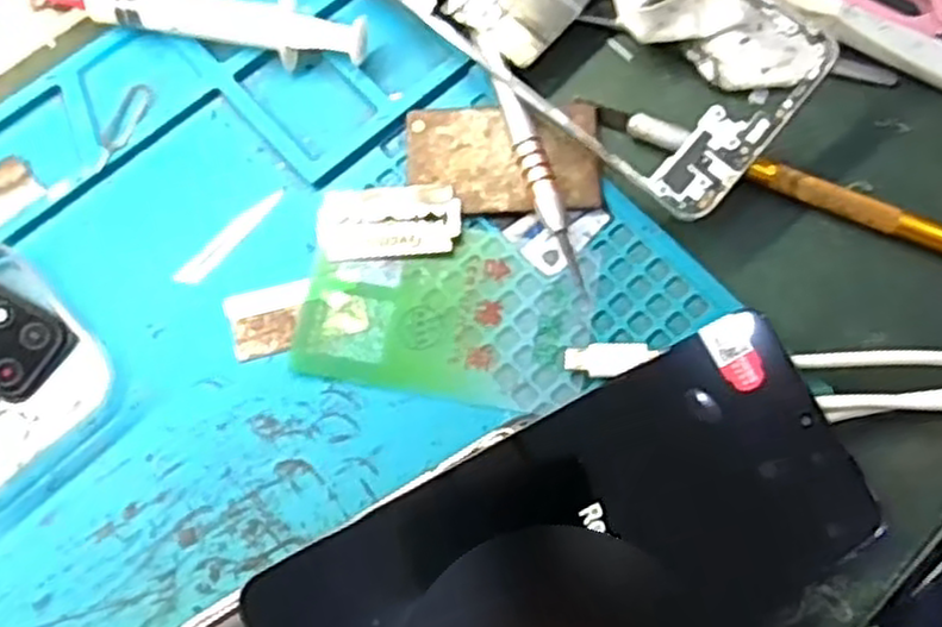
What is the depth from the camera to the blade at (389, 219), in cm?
26.8
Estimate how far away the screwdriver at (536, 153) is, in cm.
27.3
